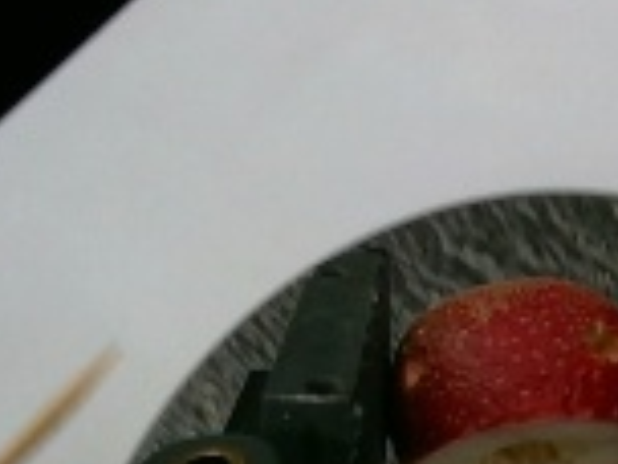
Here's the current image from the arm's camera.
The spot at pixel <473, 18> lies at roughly 0.367 m from the camera.
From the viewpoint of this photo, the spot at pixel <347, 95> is 0.377 m away.
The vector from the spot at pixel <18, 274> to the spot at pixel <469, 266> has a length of 0.234 m.
